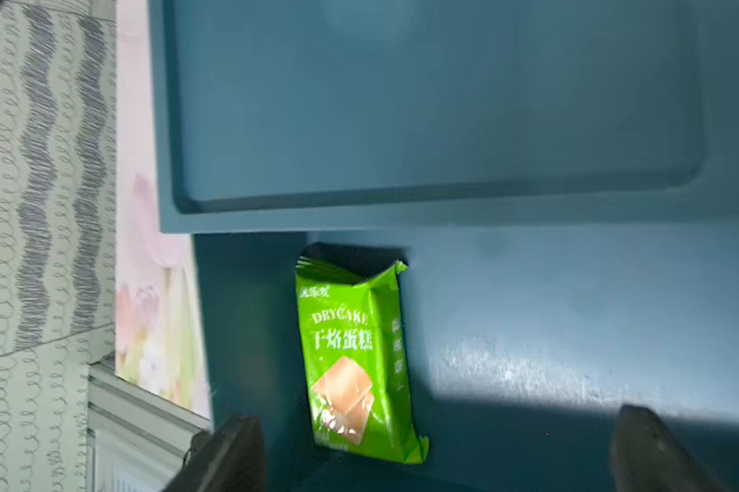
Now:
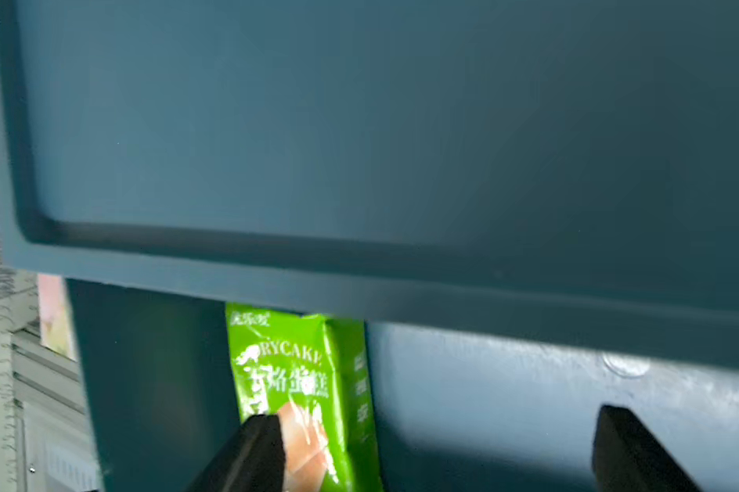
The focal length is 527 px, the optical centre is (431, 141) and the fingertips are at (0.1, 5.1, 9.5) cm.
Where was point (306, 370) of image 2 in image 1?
[356, 330]
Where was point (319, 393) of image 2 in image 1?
[366, 347]
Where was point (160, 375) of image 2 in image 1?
[249, 332]
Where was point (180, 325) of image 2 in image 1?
[264, 299]
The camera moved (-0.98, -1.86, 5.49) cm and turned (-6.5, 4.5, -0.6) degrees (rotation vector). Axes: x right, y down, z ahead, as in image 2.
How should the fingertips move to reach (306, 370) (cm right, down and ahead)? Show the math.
Match in image 1: (356, 330)
Lens distortion: small
With the camera's turn undone = (356, 330) rotated by (6.5, -4.5, 0.6) degrees = (315, 266)
Disparity in y = 266 - 370 = -104 px
Pixels from centre = 266 - 141 = 125 px
Depth = (focal length × move down - pixels from centre × move ahead) / disparity = (527 × (-1.86) - 125 × 5.49) / (-104) = (-980.22 - 686.25) / (-104) = -1666.47 / (-104) = 16.0 cm
Right of the camera ≈ -3.8 cm
Down from the camera ≈ 6.5 cm
Offset = (right, down, depth) - fingertips = (-3.8, 6.5, 16.0) - (0.1, 5.1, 9.5) = (-3.9, 1.4, 6.5) cm
Would the fingertips close on that exact spot? no
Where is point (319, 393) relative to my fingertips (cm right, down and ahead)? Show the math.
Match in image 1: (366, 347)
Lens distortion: small
With the camera's turn undone = (366, 347) rotated by (6.5, -4.5, 0.6) degrees = (325, 282)
Disparity in y = 282 - 393 = -111 px
Pixels from centre = 282 - 141 = 141 px
Depth = (focal length × move down - pixels from centre × move ahead) / disparity = (527 × (-1.86) - 141 × 5.49) / (-111) = (-980.22 - 774.09) / (-111) = -1754.31 / (-111) = 15.8 cm
Right of the camera ≈ -3.4 cm
Down from the camera ≈ 7.1 cm
Offset = (right, down, depth) - fingertips = (-3.4, 7.1, 15.8) - (0.1, 5.1, 9.5) = (-3.5, 2.0, 6.3) cm
Would the fingertips close on that exact spot? no
